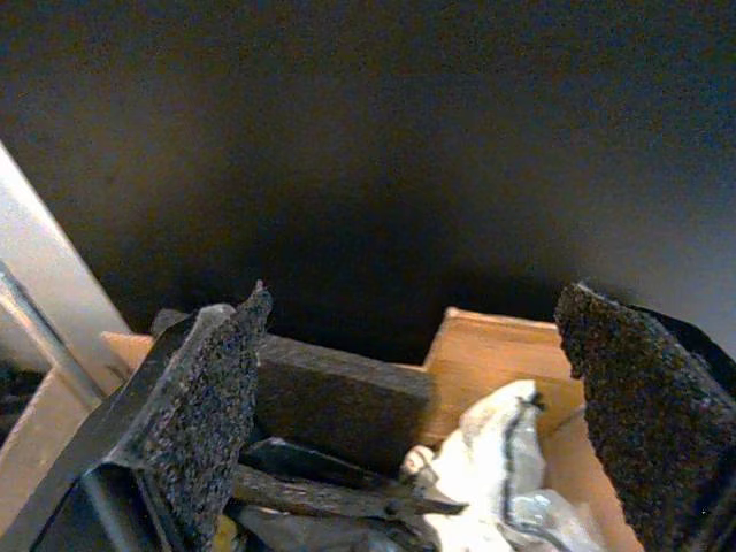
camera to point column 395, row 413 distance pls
Around 50.8 cm
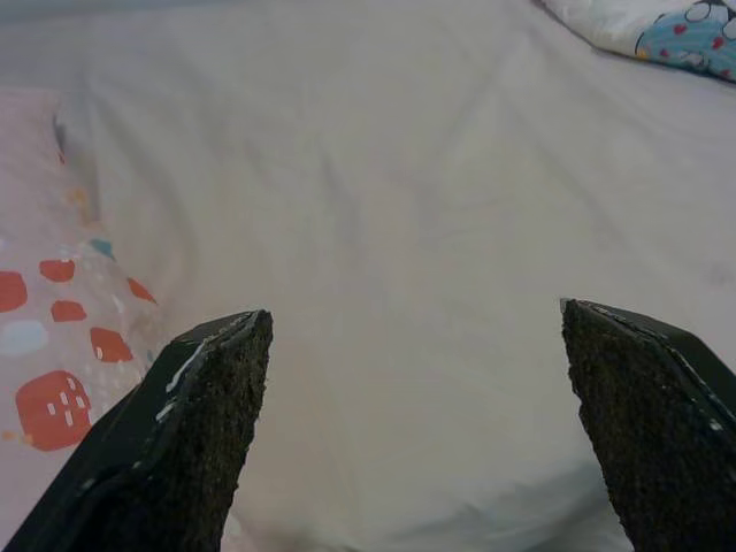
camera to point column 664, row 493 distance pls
Around 6.9 cm
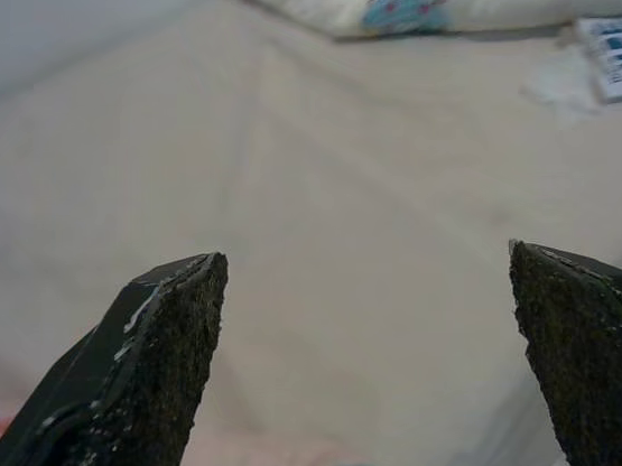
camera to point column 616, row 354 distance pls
Around 6.7 cm
